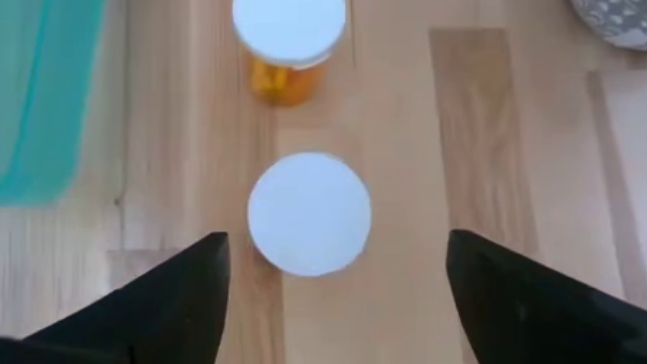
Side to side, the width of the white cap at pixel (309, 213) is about 4.5 cm.
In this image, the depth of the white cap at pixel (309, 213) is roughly 16.9 cm.
